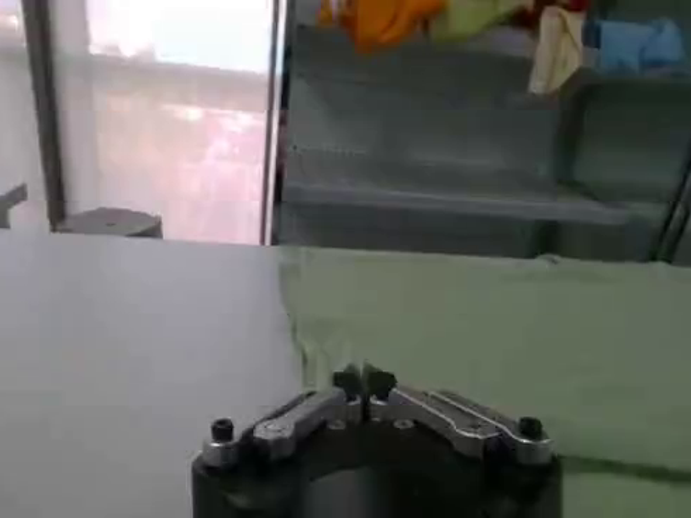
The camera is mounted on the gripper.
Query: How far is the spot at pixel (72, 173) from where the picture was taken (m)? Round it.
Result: 1.5 meters
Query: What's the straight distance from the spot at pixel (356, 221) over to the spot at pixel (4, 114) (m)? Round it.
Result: 1.2 meters
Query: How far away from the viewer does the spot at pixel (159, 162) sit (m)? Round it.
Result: 1.5 meters
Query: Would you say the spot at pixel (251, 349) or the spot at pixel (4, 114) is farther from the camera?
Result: The spot at pixel (4, 114)
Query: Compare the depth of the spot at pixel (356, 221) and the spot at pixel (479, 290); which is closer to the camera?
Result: The spot at pixel (479, 290)
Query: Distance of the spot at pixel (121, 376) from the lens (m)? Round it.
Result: 0.3 meters
